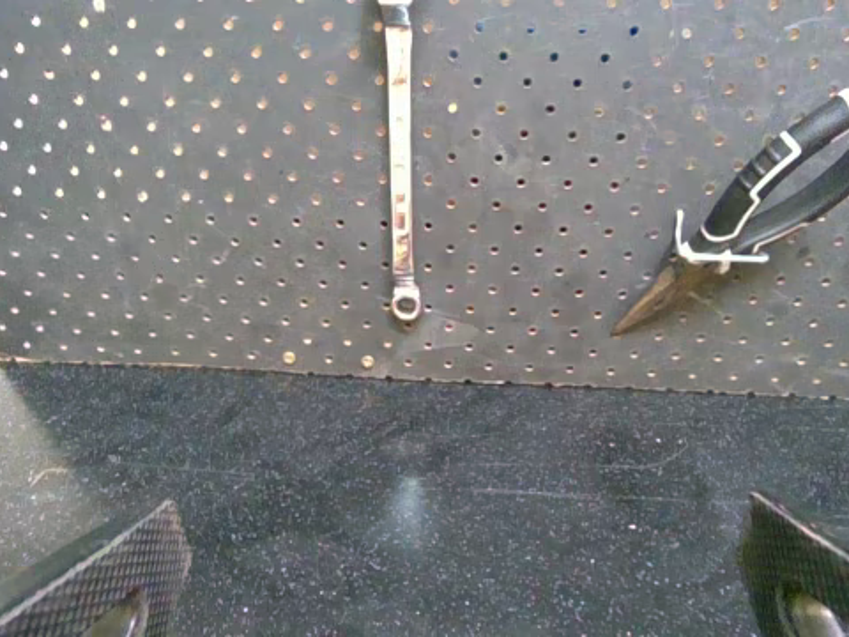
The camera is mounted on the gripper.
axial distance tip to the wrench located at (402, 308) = 25.1 centimeters.
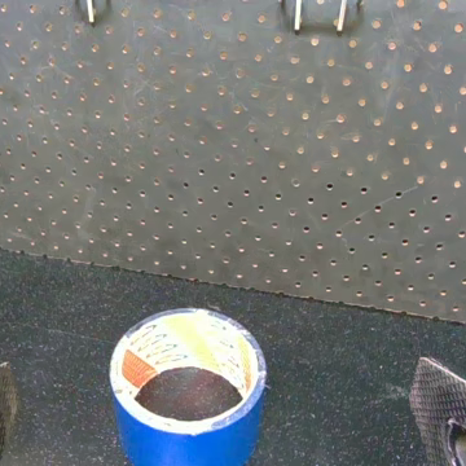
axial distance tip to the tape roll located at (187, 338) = 14.8 centimeters.
